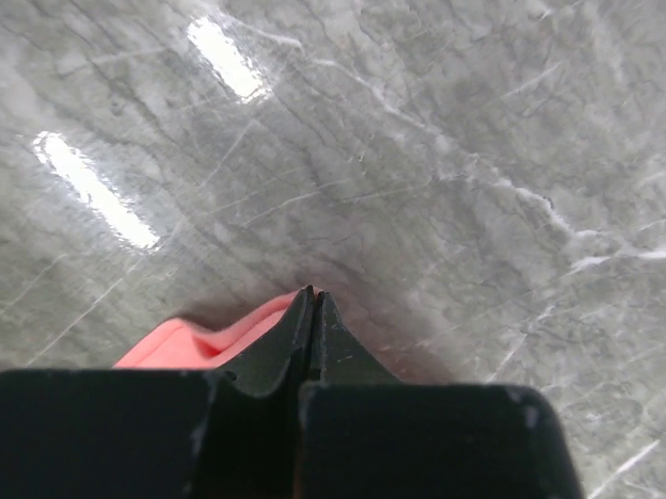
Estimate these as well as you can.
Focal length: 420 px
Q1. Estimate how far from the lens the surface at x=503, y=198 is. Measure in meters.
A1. 0.193 meters, roughly.

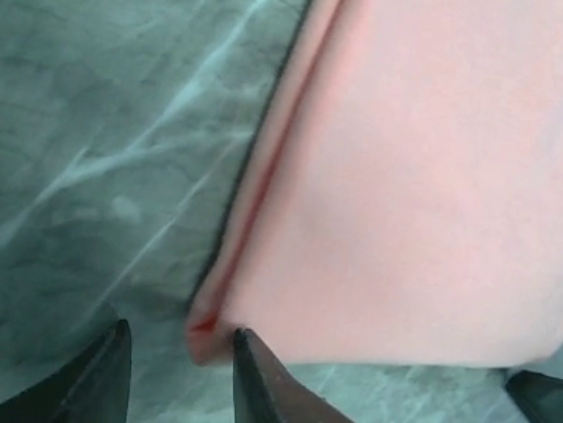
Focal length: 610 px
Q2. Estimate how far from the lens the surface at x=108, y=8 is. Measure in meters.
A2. 0.116 meters, roughly.

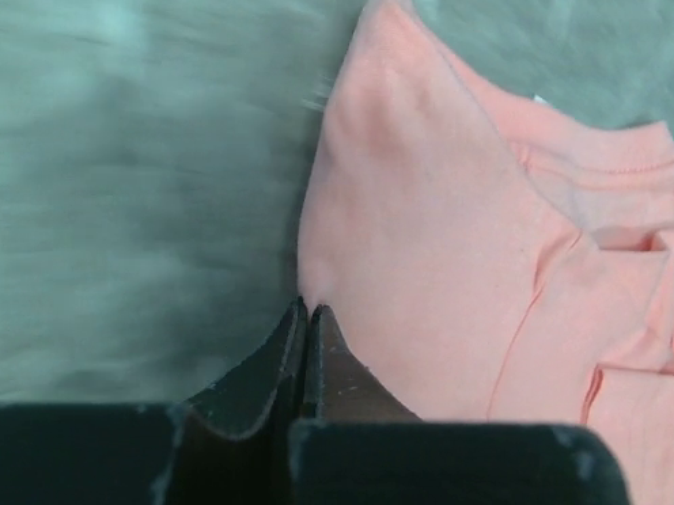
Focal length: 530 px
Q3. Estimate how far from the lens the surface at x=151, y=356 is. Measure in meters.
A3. 0.142 meters, roughly.

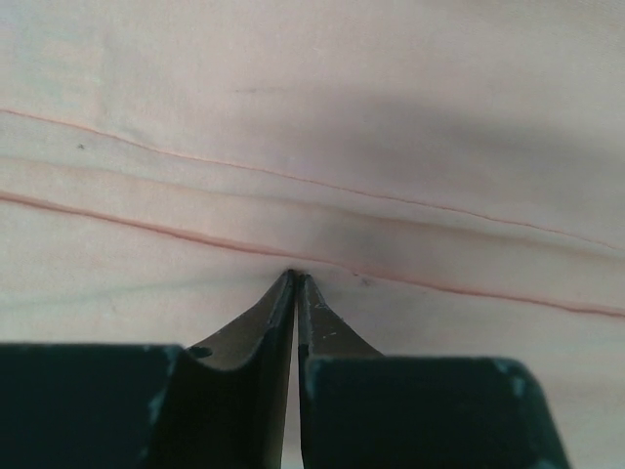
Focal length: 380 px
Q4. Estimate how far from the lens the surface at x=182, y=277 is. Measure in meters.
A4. 0.147 meters, roughly.

